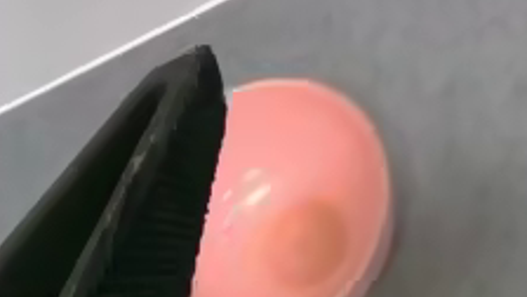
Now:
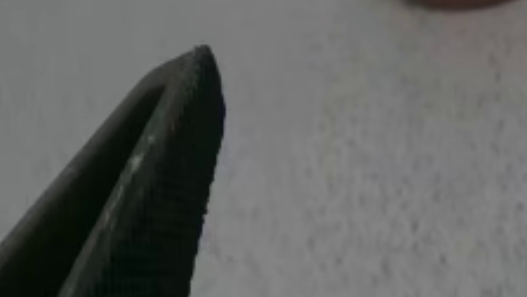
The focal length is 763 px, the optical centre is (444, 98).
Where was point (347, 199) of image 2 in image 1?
out of view
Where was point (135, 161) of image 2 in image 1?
on the gripper
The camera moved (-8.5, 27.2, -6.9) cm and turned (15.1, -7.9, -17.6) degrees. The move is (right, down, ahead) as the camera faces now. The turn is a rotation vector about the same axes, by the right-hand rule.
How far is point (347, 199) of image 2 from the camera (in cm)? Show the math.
Same point in image 1: out of view, so can't triangulate
Depth ≈ 37.3 cm
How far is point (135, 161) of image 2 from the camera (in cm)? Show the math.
Same point in image 1: it moves with the camera, so can't triangulate
Depth ≈ 9.4 cm
